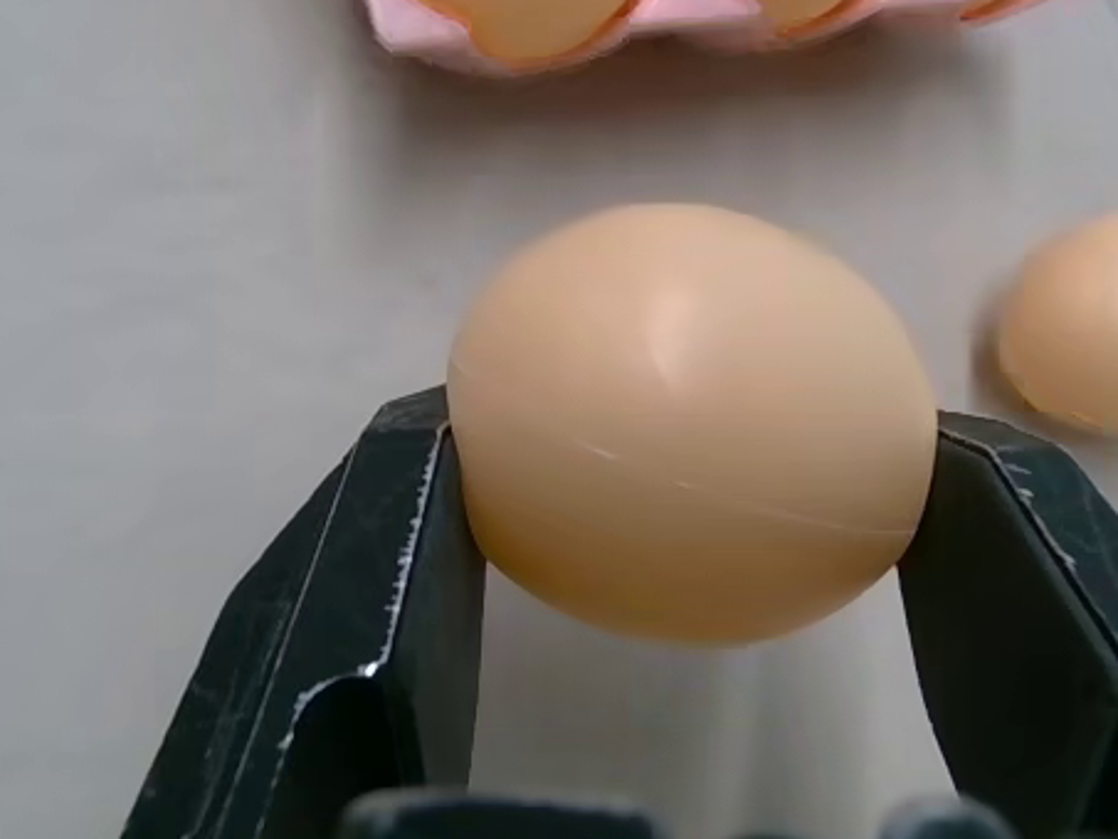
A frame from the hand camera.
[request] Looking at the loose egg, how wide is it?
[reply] 0.041 meters
